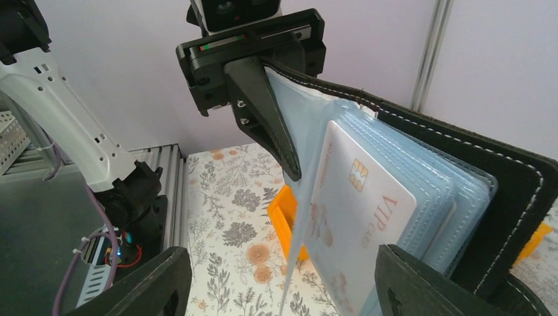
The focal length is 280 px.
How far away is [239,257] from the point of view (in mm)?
484

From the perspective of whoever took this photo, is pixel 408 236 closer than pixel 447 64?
Yes

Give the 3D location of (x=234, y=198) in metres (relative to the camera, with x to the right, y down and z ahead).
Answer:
(-0.097, 0.081, 0.601)

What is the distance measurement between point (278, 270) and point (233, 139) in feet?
1.436

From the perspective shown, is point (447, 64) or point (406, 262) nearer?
point (406, 262)

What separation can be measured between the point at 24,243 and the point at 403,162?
687 mm

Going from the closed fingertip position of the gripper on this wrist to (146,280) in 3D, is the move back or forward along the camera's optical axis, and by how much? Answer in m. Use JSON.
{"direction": "back", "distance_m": 0.026}

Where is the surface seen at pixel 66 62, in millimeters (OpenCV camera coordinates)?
(-459, -209, 599)

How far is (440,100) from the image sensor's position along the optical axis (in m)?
0.793

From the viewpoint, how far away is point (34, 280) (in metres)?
0.459

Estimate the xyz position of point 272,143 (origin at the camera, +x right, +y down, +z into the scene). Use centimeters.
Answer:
(-0.6, -1.2, 19.6)

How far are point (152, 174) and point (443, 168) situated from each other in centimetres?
46.5

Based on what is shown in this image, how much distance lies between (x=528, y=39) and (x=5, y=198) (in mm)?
1142

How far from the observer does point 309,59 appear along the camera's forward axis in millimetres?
206

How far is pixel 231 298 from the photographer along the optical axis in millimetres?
427

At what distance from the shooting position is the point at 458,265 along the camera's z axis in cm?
9.6

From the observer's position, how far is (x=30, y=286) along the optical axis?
449 mm

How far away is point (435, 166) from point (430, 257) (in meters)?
0.031

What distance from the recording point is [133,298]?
2.47 inches

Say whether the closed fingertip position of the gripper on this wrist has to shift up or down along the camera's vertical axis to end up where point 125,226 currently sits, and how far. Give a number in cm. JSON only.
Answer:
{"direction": "down", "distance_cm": 7.1}

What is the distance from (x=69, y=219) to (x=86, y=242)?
9.3 centimetres

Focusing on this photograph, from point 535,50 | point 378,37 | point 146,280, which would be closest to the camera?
point 146,280

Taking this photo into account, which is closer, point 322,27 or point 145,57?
point 322,27

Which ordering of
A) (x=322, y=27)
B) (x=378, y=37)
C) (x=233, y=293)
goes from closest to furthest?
(x=322, y=27) < (x=233, y=293) < (x=378, y=37)

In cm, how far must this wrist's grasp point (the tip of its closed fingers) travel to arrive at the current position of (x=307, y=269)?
39.4

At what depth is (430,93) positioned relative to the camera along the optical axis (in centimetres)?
83.0

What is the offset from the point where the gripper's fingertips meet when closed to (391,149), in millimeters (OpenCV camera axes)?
(37, -38, 5)
